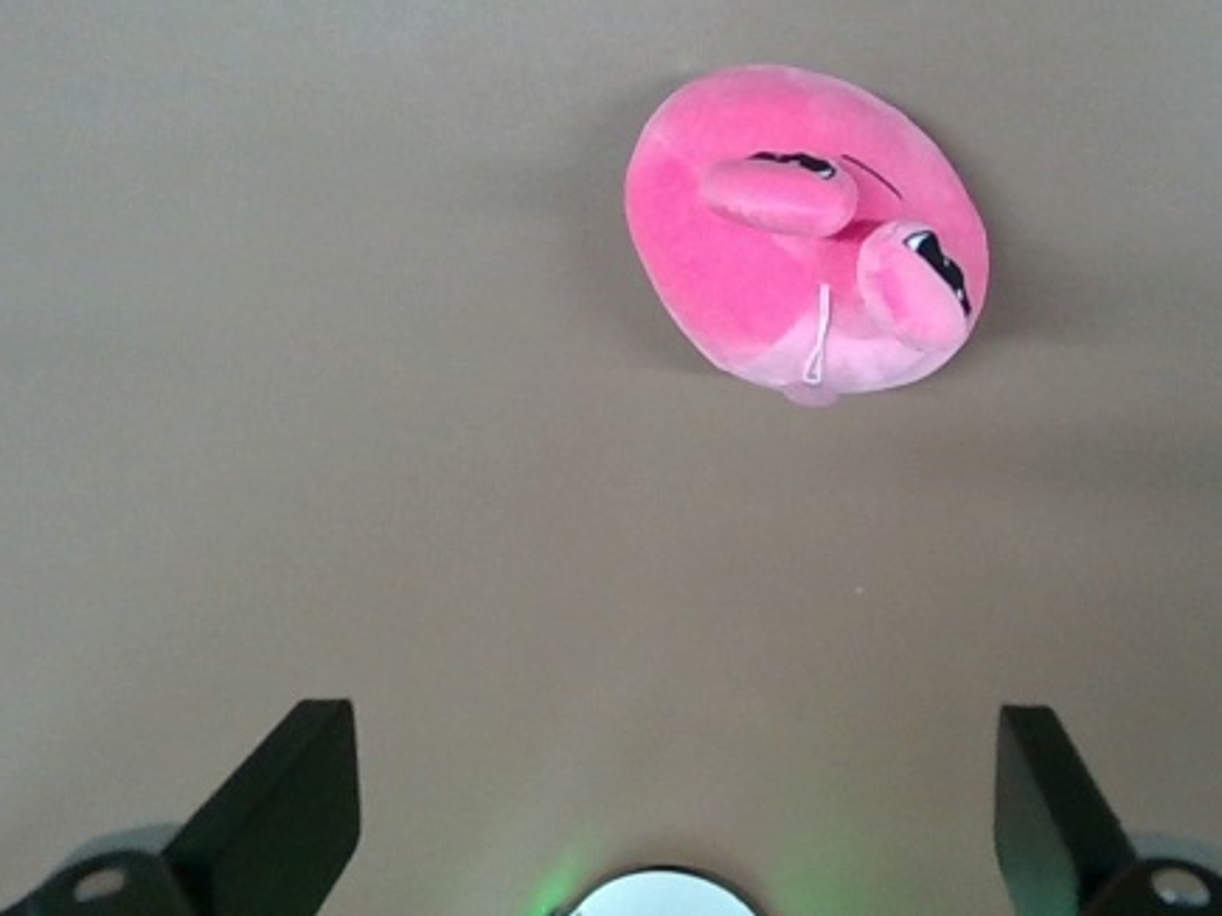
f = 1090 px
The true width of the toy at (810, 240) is 6 inches.
